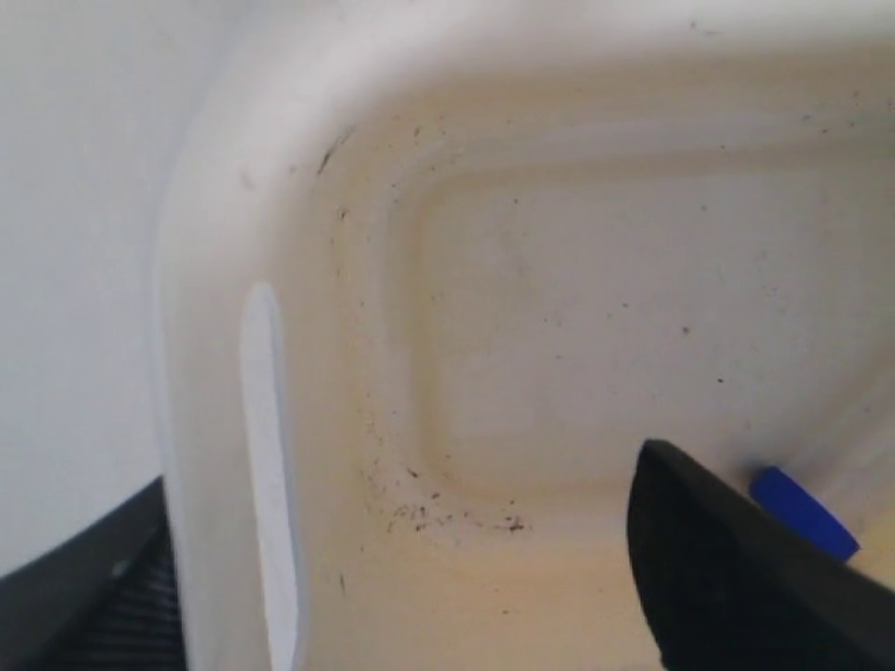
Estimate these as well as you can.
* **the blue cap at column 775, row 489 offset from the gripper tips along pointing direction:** 3 inches
